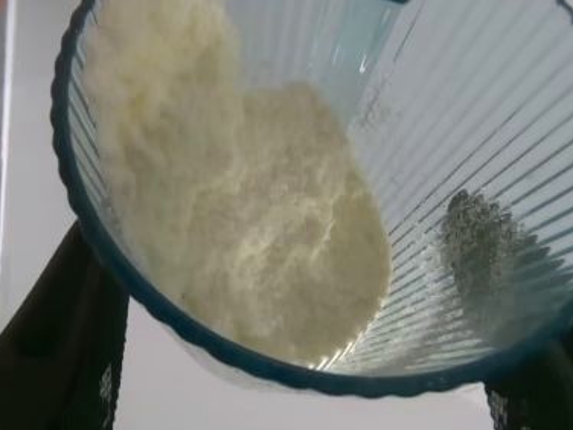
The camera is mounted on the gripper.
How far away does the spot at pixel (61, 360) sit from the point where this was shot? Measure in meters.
around 0.072 m

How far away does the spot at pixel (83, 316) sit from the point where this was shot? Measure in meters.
around 0.080 m

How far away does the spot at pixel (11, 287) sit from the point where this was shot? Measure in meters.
around 0.496 m

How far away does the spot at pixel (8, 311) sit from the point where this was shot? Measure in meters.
around 0.538 m

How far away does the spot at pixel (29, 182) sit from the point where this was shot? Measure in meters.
around 0.366 m

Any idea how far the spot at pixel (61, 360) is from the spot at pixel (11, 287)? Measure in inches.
around 19.6 in

